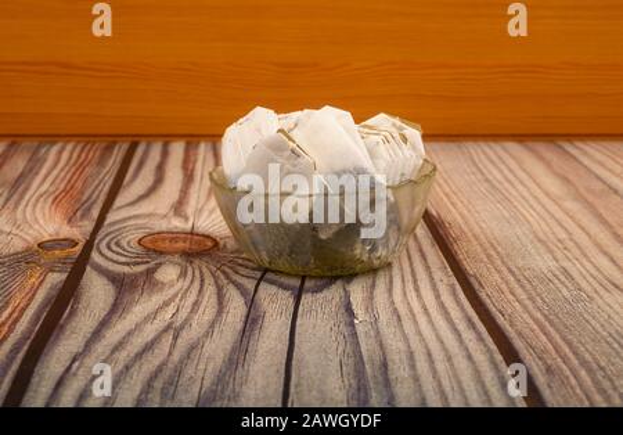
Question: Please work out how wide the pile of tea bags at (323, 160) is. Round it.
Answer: 5 inches

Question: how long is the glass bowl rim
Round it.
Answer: 5 inches

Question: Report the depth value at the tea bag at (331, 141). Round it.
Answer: 38 inches

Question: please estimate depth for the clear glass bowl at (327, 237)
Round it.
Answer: 38 inches

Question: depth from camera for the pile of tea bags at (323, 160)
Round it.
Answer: 38 inches

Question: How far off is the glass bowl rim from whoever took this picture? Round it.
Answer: 38 inches

